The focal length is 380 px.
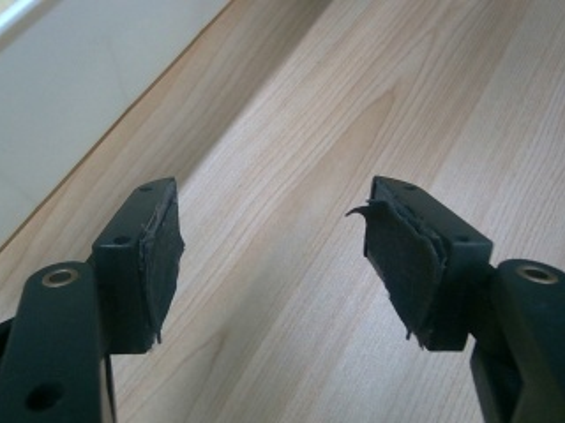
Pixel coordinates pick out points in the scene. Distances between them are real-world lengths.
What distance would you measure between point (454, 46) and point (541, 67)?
0.156 ft

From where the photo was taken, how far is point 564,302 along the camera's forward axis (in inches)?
2.63

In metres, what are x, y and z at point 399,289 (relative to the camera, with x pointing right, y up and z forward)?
(0.027, -0.018, 0.090)

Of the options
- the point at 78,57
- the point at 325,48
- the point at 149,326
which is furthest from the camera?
the point at 325,48

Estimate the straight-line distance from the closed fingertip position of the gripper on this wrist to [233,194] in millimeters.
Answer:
60

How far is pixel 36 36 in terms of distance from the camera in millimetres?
99

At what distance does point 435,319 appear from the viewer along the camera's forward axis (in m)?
0.079

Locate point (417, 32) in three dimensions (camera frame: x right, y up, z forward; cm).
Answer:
(7.3, 9.8, 21.6)

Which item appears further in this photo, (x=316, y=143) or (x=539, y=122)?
(x=539, y=122)

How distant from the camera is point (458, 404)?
0.151 metres

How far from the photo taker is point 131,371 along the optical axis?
0.445ft

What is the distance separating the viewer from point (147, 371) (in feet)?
0.448

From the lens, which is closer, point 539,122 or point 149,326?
point 149,326

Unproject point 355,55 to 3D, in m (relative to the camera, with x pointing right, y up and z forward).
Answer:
(0.038, 0.081, 0.203)

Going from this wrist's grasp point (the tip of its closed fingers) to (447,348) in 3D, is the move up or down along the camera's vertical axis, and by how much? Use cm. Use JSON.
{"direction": "down", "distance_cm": 3.3}

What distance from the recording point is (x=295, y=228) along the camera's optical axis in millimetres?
165

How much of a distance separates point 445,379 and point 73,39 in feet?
0.586

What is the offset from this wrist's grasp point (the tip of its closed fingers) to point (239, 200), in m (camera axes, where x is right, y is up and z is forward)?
(-0.014, 0.000, 0.058)

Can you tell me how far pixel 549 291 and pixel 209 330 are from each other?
11.0cm

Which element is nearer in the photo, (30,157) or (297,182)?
(30,157)

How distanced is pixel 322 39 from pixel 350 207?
95 millimetres

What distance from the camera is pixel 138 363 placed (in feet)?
0.449

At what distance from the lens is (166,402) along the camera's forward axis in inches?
5.28

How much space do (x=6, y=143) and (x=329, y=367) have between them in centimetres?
13.6

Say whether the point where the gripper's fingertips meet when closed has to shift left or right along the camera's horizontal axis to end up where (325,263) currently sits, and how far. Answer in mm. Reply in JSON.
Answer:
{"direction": "right", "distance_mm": 23}

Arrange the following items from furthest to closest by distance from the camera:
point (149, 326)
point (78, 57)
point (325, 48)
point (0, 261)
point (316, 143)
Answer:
point (325, 48) > point (316, 143) > point (0, 261) > point (78, 57) > point (149, 326)
